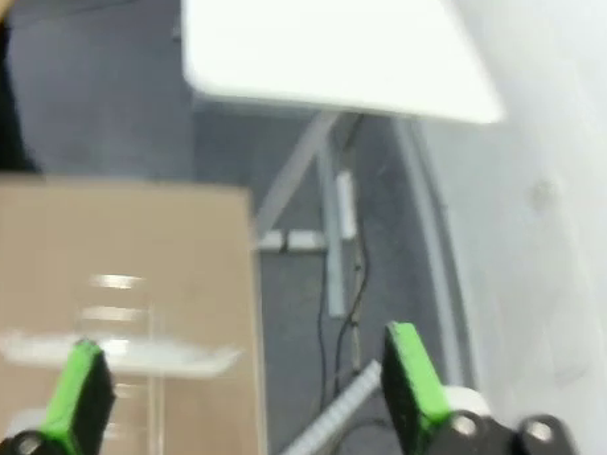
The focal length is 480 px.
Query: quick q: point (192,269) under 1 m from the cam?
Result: yes
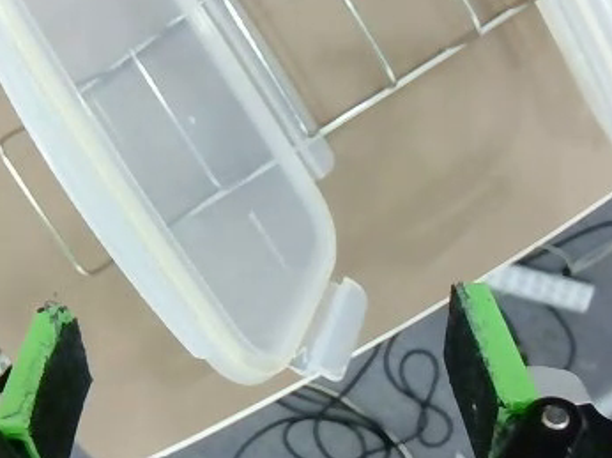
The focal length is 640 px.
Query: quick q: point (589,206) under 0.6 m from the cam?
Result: yes
